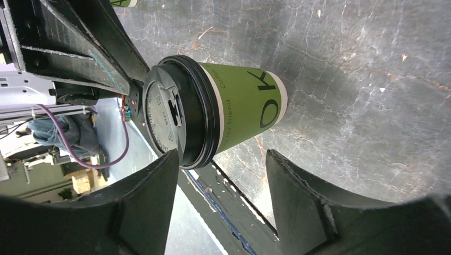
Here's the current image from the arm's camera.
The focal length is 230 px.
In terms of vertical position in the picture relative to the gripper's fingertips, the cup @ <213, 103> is further up.
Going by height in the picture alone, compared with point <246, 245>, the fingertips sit higher.
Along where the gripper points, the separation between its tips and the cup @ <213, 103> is 2.5 cm.
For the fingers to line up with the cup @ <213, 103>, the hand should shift 0.5 cm left.
